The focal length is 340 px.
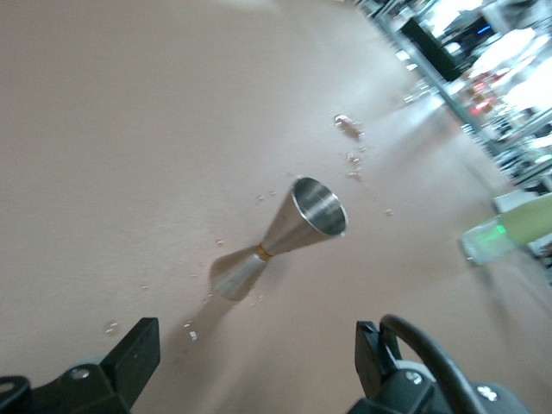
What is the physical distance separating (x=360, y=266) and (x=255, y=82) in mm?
321

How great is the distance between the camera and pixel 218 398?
232mm

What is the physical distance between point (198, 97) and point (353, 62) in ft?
2.282

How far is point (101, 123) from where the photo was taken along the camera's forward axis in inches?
11.65

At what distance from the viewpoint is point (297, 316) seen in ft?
1.038

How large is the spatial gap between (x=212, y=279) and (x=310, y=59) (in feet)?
2.046

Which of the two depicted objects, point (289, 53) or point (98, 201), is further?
point (289, 53)

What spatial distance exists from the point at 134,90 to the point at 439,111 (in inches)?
54.54

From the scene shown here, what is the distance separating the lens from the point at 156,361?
0.487ft

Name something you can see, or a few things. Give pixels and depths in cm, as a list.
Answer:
- jigger (285, 237): 22.6 cm

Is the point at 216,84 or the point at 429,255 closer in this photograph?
the point at 216,84

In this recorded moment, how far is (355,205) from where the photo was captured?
50.5cm

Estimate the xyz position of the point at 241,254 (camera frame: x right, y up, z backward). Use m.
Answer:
(-0.031, -0.035, -0.272)

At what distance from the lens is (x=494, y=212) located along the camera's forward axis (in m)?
1.048

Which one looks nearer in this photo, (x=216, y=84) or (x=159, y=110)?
(x=159, y=110)

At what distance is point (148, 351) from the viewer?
0.139 metres

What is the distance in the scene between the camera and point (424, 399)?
0.095 m

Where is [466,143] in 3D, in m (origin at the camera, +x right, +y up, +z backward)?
(0.789, 0.282, -1.397)
